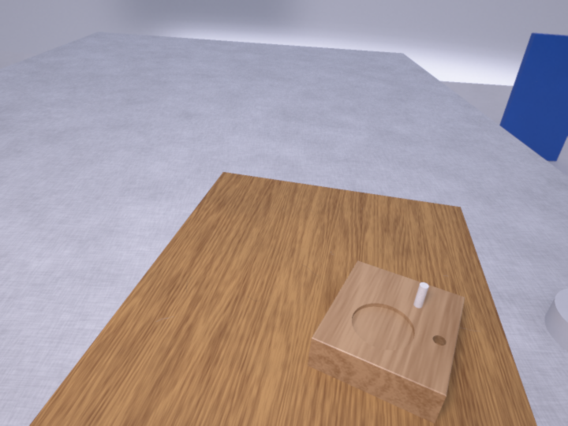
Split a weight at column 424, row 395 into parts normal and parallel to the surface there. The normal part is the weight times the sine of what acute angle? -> 0 deg
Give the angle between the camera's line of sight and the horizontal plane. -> 31 deg
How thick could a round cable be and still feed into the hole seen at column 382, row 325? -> 3.9 centimetres
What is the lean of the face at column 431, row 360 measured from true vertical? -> 90 deg
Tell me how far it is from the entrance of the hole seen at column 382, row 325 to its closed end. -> 0.3 centimetres
